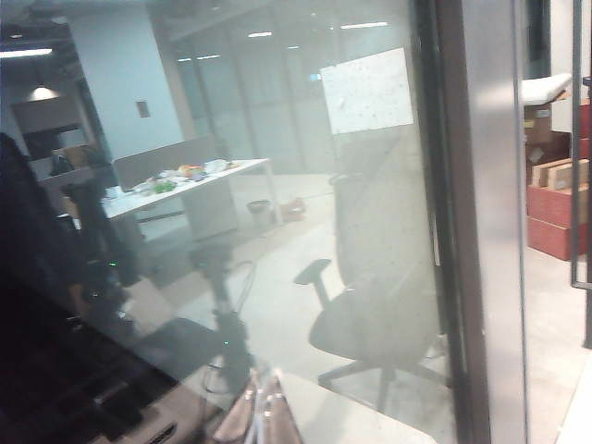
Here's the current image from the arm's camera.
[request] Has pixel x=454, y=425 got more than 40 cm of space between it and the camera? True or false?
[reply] True
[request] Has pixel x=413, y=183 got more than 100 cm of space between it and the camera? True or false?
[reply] False
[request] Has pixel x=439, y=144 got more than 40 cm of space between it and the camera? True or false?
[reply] True
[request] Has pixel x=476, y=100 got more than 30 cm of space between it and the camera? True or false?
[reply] True
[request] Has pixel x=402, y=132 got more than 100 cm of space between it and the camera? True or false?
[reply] False
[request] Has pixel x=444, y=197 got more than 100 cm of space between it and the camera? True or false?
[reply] False
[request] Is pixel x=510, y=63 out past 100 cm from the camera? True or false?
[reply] False
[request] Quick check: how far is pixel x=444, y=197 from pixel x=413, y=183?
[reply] Around 6.0 cm
